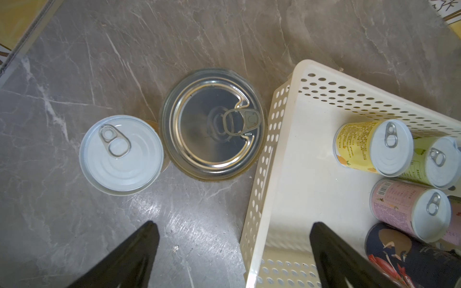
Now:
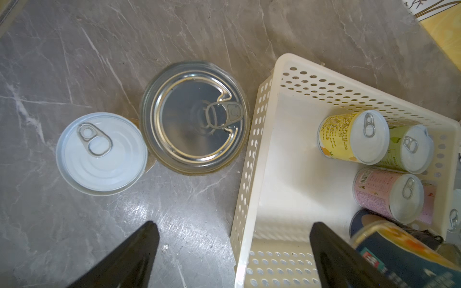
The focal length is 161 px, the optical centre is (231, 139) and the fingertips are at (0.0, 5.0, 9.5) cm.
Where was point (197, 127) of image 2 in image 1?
[214, 133]
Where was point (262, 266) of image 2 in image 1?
[272, 275]
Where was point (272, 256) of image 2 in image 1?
[282, 266]
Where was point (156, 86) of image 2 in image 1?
[176, 92]
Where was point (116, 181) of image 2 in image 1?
[133, 182]
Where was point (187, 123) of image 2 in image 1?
[205, 129]
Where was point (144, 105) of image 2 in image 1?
[164, 109]
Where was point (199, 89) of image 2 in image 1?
[217, 96]
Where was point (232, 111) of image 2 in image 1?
[249, 118]
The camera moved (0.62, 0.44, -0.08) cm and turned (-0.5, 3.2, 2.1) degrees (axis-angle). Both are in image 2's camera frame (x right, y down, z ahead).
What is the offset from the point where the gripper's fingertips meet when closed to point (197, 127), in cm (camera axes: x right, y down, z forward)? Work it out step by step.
Match in image 1: (214, 133)
Lens distortion: small
Corrected for the turn = (214, 133) rotated by (0.5, -3.2, -2.1) degrees = (205, 132)
Disparity in x = 205 - 197 = 8 px, too small to triangulate
Estimated depth ≈ 13.2 cm
Right of the camera = (x - centre x) × depth / focal length = (197 - 231) × 13.2 / 161 = -2.8 cm
Down from the camera = (y - centre y) × depth / focal length = (127 - 139) × 13.2 / 161 = -1.0 cm
Offset = (right, down, depth) - fingertips = (-2.8, -1.0, 13.2) - (0.0, 5.0, 9.5) = (-2.8, -6.0, 3.7) cm
If I closed now, would that point be between the fingertips? no
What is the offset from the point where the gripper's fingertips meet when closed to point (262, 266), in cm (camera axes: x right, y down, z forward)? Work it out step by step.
Match in image 1: (272, 275)
Lens distortion: small
Corrected for the turn = (272, 275) rotated by (0.5, -3.2, -2.1) degrees = (267, 269)
Disparity in x = 267 - 262 = 5 px, too small to triangulate
Estimated depth ≈ 22.2 cm
Right of the camera ≈ 4.2 cm
Down from the camera ≈ 16.4 cm
Offset = (right, down, depth) - fingertips = (4.2, 16.4, 22.2) - (0.0, 5.0, 9.5) = (4.2, 11.4, 12.7) cm
If I closed now, would that point be between the fingertips? no
